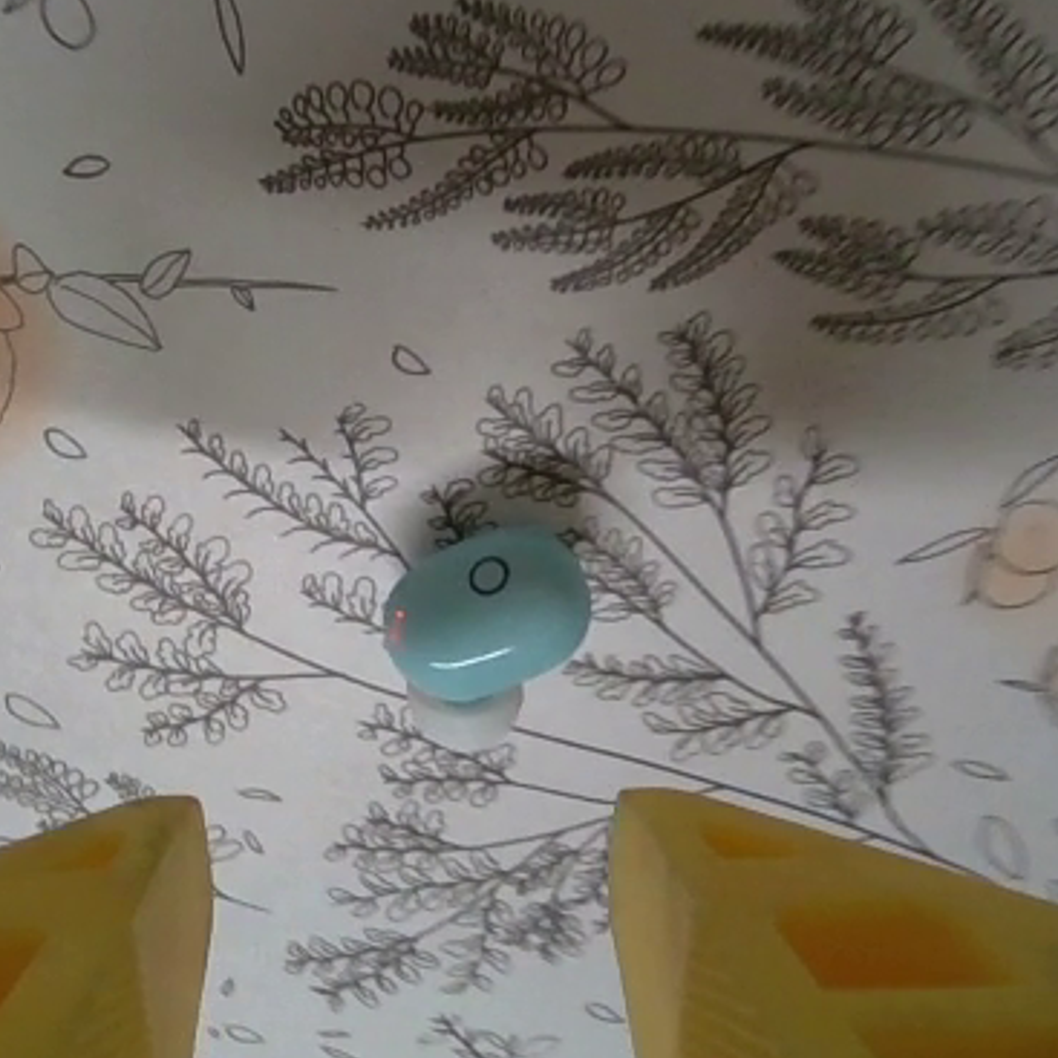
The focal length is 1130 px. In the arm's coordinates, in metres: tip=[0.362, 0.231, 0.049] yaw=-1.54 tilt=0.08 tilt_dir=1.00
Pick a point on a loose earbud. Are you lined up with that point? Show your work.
Loose earbud: pixel (482, 606)
Spot straight below the gripper: (421, 681)
Gap right in the picture ≈ 0.006 m
Gap up in the picture ≈ 0.009 m
Picture right, in the arm's axes = (cos(yaw), sin(yaw)) = (cos(-1.54), sin(-1.54)) = (0.031, -1.000)
Picture up, in the arm's axes = (-sin(yaw), cos(yaw)) = (1.000, 0.031)
Move = gap right × picture right + gap up × picture up = 0.006 × (0.031, -1.000) + 0.009 × (1.000, 0.031) = (0.009, -0.006) m
Target = tip + move = (0.362, 0.231) + (0.009, -0.006) = (0.371, 0.225) m
Distance to move = √(0.009² + (-0.006)²) = 0.011 m
Lined up (within 0.02 m)? 0.011 < 0.02, so yes
